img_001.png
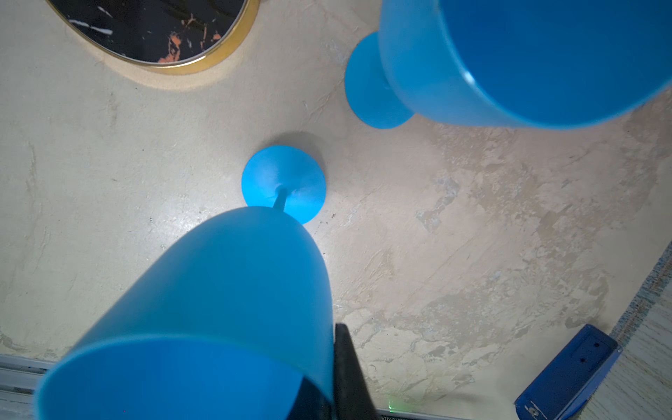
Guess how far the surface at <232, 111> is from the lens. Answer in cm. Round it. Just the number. 20
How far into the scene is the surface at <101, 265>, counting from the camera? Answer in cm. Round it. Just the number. 23
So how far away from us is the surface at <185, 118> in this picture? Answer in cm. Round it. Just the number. 20
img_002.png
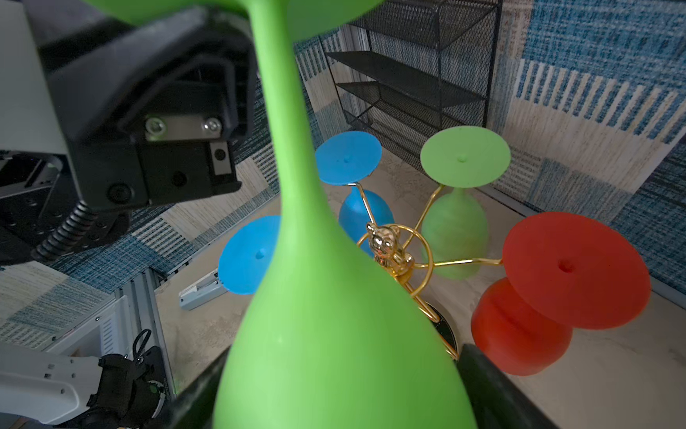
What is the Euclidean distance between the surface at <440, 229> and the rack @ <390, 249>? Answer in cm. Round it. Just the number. 14
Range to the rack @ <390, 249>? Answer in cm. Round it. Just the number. 19
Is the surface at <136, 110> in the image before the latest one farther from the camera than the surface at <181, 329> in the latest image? No
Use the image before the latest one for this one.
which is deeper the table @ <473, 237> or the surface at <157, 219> table @ <473, 237>
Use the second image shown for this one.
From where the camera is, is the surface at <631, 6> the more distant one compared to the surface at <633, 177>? No
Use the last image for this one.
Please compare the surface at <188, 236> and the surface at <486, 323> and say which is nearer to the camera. surface at <486, 323>
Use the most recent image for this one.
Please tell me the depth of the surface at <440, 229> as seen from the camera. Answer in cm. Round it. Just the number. 30
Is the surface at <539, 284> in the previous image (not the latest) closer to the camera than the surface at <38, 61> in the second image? No
